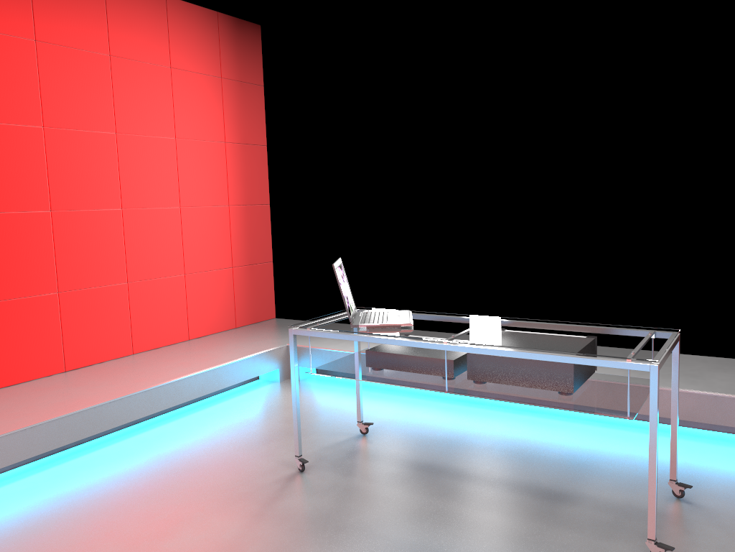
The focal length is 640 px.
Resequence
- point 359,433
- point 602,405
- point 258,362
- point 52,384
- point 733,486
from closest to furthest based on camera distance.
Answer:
point 602,405
point 733,486
point 359,433
point 52,384
point 258,362

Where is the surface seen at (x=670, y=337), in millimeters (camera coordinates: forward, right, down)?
(2391, 1139, 230)

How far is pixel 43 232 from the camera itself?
3.83 m

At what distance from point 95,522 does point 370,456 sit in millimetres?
1248

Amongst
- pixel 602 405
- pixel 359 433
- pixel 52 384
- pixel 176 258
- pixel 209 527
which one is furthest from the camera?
pixel 176 258

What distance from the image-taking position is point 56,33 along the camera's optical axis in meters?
3.86

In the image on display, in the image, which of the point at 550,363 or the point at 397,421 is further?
the point at 397,421

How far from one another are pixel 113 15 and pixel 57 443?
2750 millimetres

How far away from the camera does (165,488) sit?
2.84 m

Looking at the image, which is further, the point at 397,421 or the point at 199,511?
the point at 397,421

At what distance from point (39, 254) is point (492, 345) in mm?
2850

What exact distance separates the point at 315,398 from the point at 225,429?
0.70 m

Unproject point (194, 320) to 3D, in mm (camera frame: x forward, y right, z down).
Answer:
(4847, -1320, 336)

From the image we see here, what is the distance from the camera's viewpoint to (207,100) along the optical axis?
4.89 m

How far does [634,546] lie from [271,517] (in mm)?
1357

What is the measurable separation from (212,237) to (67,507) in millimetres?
2620

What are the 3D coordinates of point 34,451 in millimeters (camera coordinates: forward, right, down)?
(3001, -1572, 824)

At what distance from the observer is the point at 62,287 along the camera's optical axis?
394cm

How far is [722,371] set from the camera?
11.4 ft

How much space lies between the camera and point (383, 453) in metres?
3.15

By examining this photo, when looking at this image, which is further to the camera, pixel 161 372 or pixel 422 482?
pixel 161 372

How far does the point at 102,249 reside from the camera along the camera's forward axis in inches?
164

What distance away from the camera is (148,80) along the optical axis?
4.43 metres
